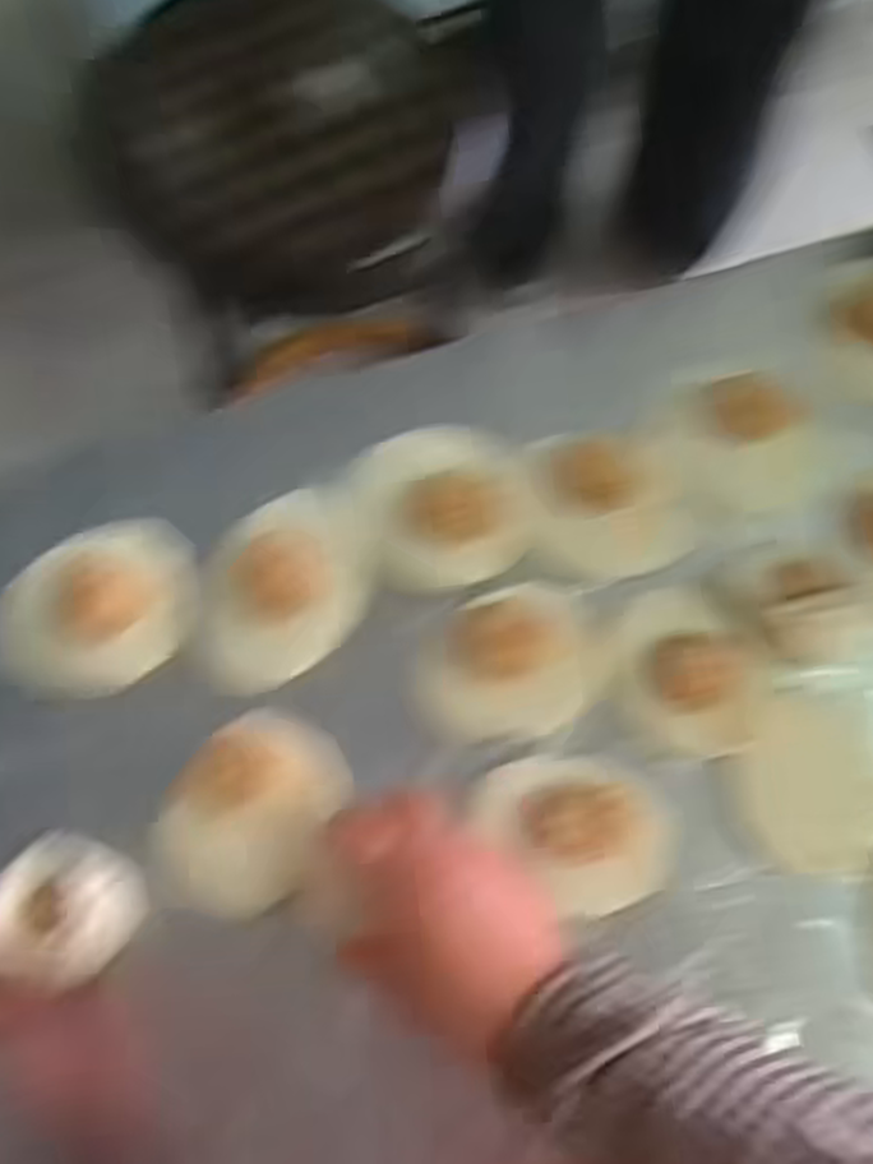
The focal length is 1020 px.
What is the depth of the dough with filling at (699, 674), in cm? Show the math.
Edge pixels: (690, 588), (690, 758)
Real span ≈ 8.8 cm
Span in pixels = 758 − 588 = 170 px
Depth = focal length × real span / span in pixels = 1020 × 8.8 / 170 = 52.8 cm
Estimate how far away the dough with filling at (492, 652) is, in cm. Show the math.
Edge pixels: (413, 664), (596, 664)
Real span ≈ 9.7 cm
Span in pixels = 596 − 413 = 183 px
Depth = focal length × real span / span in pixels = 1020 × 9.7 / 183 = 54.1 cm
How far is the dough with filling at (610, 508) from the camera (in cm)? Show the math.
Edge pixels: (536, 522), (696, 523)
Real span ≈ 8.7 cm
Span in pixels = √((696 − 536)² + (523 − 522)²) = 160 px
Depth = focal length × real span / span in pixels = 1020 × 8.7 / 160 = 55.5 cm
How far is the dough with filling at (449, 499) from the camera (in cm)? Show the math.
Edge pixels: (348, 488), (524, 488)
Real span ≈ 9.6 cm
Span in pixels = 524 − 348 = 176 px
Depth = focal length × real span / span in pixels = 1020 × 9.6 / 176 = 55.6 cm
